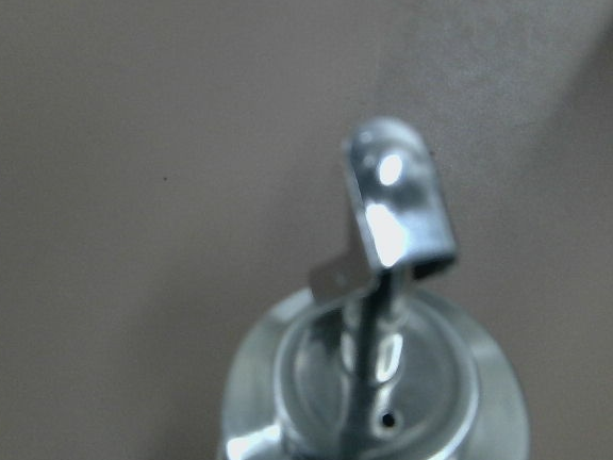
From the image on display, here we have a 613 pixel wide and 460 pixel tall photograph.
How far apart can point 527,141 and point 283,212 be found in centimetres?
16.5

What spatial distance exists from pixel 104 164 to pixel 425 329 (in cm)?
24.0

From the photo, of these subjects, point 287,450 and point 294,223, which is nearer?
point 287,450

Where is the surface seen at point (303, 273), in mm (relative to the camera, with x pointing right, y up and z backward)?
(-2, -27, -308)

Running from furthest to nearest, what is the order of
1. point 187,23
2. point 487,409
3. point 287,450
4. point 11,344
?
point 187,23, point 11,344, point 487,409, point 287,450

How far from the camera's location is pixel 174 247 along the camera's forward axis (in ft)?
1.015

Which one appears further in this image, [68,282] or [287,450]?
[68,282]

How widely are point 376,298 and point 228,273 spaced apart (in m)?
0.192

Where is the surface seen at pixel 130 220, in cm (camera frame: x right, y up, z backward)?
(-11.1, 0.6, -31.1)

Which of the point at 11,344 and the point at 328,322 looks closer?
the point at 328,322

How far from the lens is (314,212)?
313 millimetres

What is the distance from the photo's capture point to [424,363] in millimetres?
157

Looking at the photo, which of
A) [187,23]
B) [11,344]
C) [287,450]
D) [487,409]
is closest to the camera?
[287,450]

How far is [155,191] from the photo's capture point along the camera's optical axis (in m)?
0.314

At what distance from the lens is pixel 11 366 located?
0.983 ft

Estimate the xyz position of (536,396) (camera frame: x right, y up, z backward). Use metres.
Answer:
(0.140, -0.102, -0.300)

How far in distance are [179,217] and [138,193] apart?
3.1 cm

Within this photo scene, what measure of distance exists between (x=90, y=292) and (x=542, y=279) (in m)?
0.282

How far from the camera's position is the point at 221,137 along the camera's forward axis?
1.045 ft

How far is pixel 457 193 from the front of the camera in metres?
0.315

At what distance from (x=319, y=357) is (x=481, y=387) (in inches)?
2.54

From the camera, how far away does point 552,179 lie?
317mm

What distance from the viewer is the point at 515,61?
0.326 m
